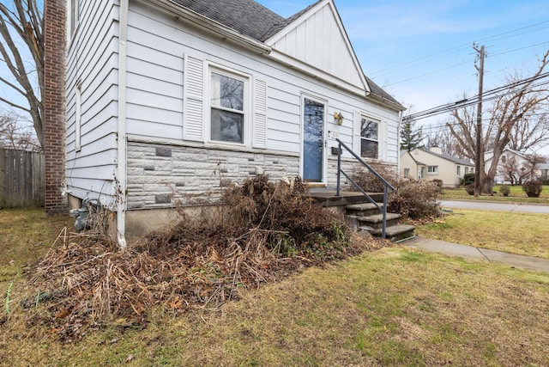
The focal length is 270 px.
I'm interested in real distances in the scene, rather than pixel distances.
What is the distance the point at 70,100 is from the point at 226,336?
22.4 ft

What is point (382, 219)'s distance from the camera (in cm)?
498

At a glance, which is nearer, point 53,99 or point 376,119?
point 53,99

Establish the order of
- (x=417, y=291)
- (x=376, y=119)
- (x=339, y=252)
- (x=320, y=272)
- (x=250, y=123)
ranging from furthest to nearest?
1. (x=376, y=119)
2. (x=250, y=123)
3. (x=339, y=252)
4. (x=320, y=272)
5. (x=417, y=291)

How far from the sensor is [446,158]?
33.4m

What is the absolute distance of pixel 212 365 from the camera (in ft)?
5.43

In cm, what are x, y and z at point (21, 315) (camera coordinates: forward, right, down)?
(212, -197, 103)

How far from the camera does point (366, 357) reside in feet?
5.66

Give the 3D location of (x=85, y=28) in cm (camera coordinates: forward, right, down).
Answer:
(504, -350, -286)

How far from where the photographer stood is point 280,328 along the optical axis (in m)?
2.06

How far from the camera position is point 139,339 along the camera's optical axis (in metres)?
1.90

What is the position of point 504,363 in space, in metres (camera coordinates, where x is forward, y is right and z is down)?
(1.67, 1.42, 1.11)

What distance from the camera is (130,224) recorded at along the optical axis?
12.0ft

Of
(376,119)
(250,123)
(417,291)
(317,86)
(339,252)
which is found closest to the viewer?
(417,291)

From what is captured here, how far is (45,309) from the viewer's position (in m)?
2.17

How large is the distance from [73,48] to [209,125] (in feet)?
14.1

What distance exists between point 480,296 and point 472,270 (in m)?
0.86

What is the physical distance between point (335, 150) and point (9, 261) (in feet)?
20.4

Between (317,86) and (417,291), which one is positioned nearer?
(417,291)

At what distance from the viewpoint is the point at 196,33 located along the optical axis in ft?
14.1

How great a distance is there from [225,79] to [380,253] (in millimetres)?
3809

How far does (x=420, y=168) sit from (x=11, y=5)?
3802 centimetres

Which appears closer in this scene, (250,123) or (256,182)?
(256,182)
